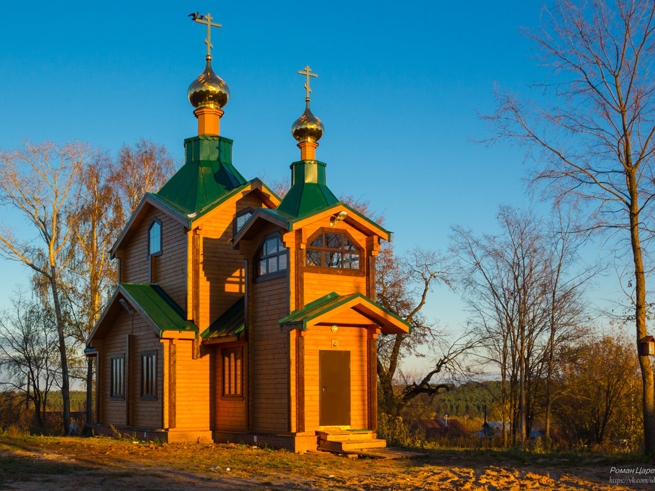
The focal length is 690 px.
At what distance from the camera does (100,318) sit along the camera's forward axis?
20.1 meters

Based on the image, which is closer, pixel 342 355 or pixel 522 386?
pixel 342 355

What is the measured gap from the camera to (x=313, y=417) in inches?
611

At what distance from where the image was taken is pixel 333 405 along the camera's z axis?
15899 millimetres

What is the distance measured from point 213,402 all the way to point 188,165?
24.2ft

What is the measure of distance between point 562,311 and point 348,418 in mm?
12615

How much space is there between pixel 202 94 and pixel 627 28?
12.2 meters

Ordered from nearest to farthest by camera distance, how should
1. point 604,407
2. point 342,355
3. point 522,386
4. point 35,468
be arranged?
point 35,468, point 342,355, point 522,386, point 604,407

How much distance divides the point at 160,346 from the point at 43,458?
16.4 ft

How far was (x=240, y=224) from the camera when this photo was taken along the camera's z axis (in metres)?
19.3

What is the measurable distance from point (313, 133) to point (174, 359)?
22.8 feet

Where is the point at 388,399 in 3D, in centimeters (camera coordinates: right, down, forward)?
(246, 617, 2769)

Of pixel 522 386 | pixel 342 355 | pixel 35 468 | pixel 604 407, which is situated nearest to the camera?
pixel 35 468

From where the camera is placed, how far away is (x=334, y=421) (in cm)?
1588

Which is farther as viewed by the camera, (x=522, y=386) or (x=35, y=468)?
(x=522, y=386)

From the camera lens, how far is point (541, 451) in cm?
1519

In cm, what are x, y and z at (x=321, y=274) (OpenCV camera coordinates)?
(-13, 68, 1653)

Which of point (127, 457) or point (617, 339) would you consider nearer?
point (127, 457)

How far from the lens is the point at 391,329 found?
1663 centimetres

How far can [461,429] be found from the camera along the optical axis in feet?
190

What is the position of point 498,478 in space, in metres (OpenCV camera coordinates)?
(2.79, 3.80, 11.25)

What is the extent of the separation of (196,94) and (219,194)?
354 centimetres

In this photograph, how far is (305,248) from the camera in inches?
632
